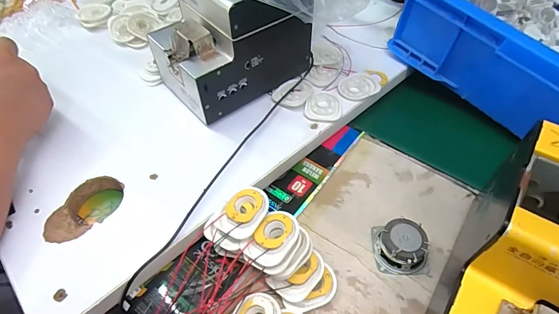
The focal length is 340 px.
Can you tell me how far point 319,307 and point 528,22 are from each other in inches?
22.08

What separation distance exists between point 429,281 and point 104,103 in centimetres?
48.0

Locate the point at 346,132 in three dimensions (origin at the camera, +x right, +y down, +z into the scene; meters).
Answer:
(0.094, -0.034, 0.473)

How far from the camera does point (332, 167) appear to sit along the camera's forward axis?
17.25 inches

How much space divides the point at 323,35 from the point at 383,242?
14.56 inches

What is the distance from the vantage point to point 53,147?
430mm

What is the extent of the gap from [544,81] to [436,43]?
5.56 inches

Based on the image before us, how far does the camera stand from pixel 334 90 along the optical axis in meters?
0.486

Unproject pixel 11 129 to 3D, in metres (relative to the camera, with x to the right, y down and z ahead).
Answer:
(-0.291, -0.030, 0.366)

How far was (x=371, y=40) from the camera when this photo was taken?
56.6 cm

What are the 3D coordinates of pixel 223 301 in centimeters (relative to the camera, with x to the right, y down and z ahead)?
(-5.4, 14.0, 32.5)

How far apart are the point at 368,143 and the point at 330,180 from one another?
3.10 inches

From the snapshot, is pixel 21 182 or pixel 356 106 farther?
pixel 356 106

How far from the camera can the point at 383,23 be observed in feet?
1.957

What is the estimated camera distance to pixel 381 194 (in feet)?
1.355

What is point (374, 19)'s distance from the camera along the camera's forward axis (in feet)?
1.987

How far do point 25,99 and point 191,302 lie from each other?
0.292 m

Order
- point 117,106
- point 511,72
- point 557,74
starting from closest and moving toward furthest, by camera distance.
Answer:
point 557,74, point 511,72, point 117,106

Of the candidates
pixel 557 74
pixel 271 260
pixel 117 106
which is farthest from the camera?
pixel 117 106

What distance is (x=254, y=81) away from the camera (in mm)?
447

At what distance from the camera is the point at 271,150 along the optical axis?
1.399ft

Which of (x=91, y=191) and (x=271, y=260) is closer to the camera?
(x=271, y=260)

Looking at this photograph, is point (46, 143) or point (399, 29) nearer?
point (46, 143)
